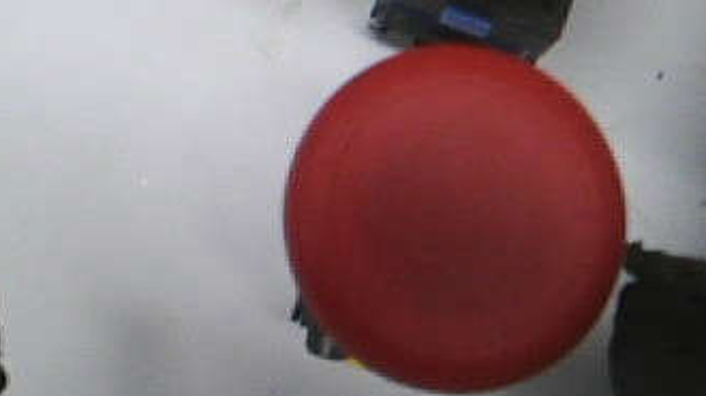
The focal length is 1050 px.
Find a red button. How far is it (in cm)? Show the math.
Location: (456, 212)
Endpoints: (454, 46), (454, 390)
Size in the image = 390 - 46 = 344 px
Actual size ≈ 3.8 cm
Distance from the camera = focal length · actual size / size in the image = 1050 · 3.8 / 344 = 11.6 cm
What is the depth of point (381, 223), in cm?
11.5
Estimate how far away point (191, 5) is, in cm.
19.6
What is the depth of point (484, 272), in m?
0.11
